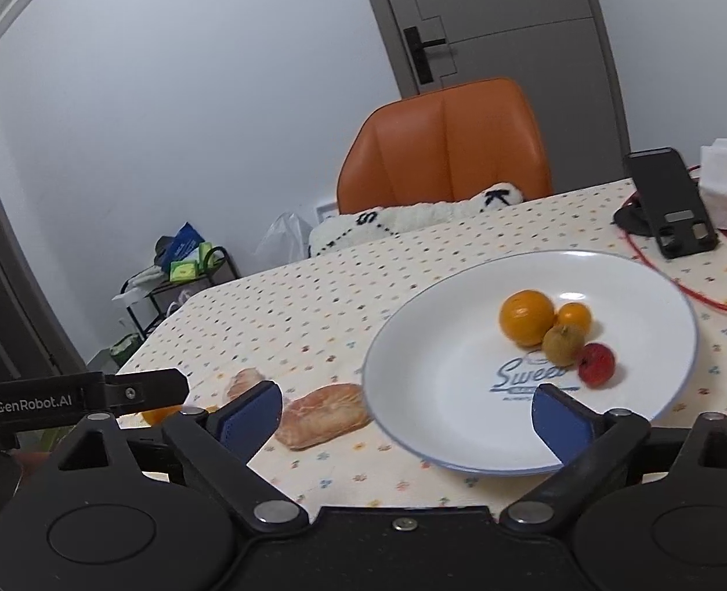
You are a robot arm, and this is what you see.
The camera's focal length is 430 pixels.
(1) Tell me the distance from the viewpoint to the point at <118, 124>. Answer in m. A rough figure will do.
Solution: about 1.79m
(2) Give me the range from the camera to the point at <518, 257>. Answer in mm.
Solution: about 321mm
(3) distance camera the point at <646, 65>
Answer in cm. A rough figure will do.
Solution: about 108cm
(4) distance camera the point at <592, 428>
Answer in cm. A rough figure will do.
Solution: about 9cm
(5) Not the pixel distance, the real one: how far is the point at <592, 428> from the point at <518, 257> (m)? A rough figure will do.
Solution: about 0.25m
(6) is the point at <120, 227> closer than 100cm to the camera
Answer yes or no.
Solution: no
